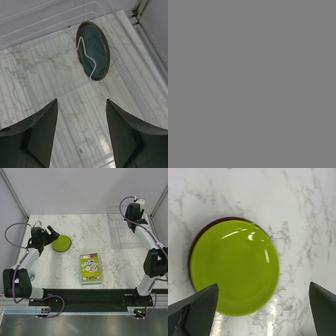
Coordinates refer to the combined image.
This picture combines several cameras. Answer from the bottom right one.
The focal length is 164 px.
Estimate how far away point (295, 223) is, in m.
0.37
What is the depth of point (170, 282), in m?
0.23
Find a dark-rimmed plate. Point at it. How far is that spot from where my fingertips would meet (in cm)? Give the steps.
Where the fingertips would meet: pixel (262, 287), depth ≈ 14.9 cm
Dark-rimmed plate: pixel (195, 245), depth ≈ 22.3 cm
Forward = object depth - fingertip depth = 22.3 - 14.9 = 7.4 cm
Right of the fingertips ≈ -9.3 cm
Down from the fingertips ≈ -4.8 cm
Straight-line distance = sqrt(forward^2 + right^2 + down^2) = sqrt(7.4^2 + (-9.3)^2 + (-4.8)^2) = 12.8 cm
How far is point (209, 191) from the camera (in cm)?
26.8
